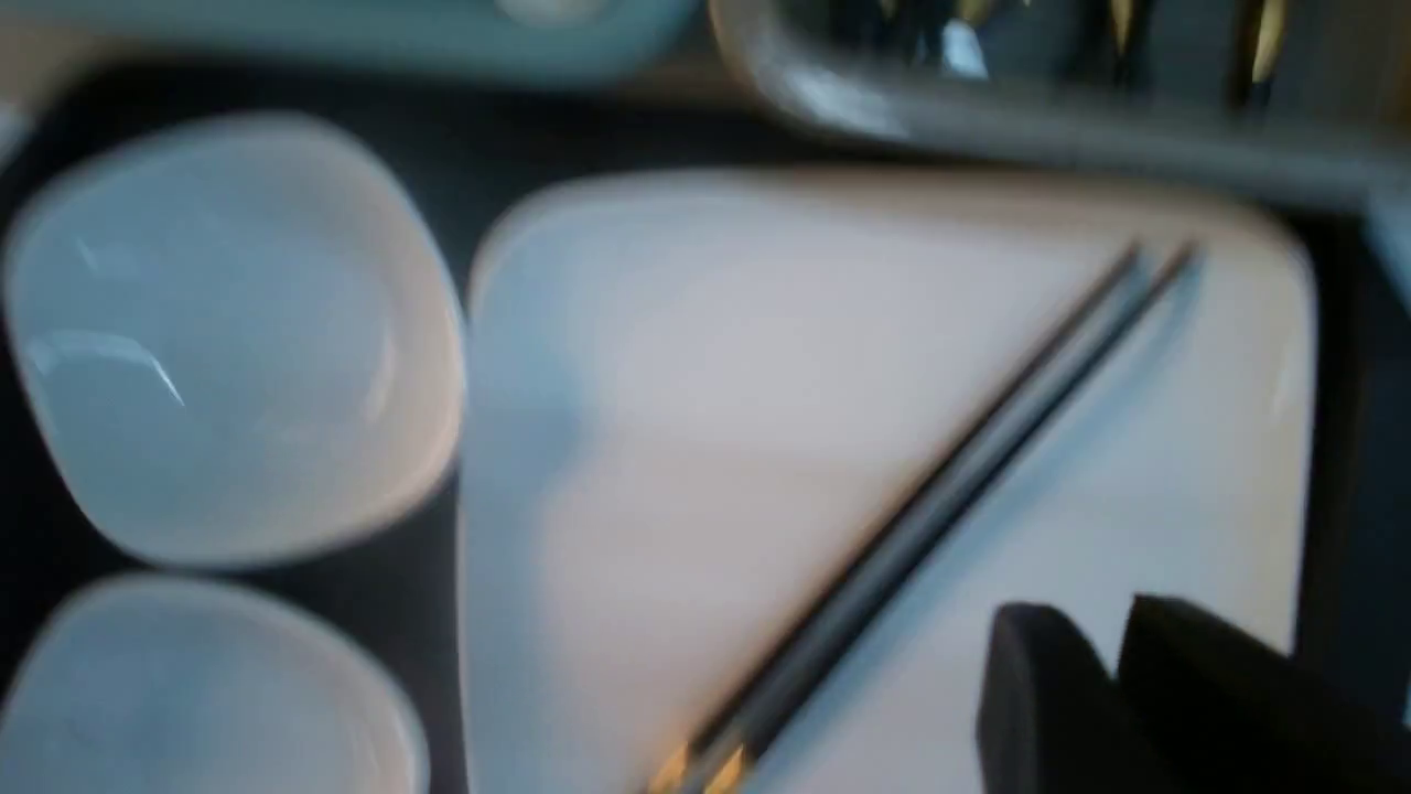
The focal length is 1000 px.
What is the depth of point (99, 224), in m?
0.294
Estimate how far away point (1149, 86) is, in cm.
27.8
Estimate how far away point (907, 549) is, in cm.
29.8
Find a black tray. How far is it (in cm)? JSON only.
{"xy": [477, 147], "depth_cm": 29.5}
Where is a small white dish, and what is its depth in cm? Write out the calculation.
Position in the image: (233, 307)
Edge pixels: (170, 131), (311, 554)
Apparent size = sqrt((311 - 170)**2 + (554 - 131)**2) = 446 px
True size ~ 13.3 cm
Distance = focal length * true size / apparent size = 1000 * 13.3 / 446 = 29.8 cm
